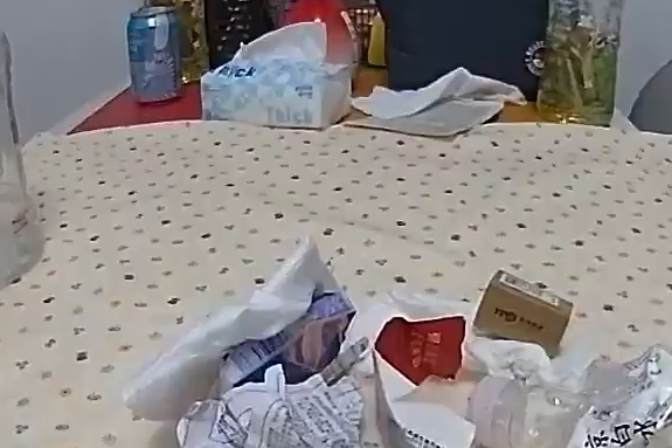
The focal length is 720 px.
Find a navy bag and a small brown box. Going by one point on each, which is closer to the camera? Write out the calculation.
Navy bag: at (452, 2), depth ≈ 76.9 cm
Small brown box: at (517, 309), depth ≈ 37.1 cm
Depths: 37.1 < 76.9
Closer to the camera: small brown box
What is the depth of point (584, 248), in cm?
50.6
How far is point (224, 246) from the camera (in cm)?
48.3
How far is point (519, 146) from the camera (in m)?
0.68
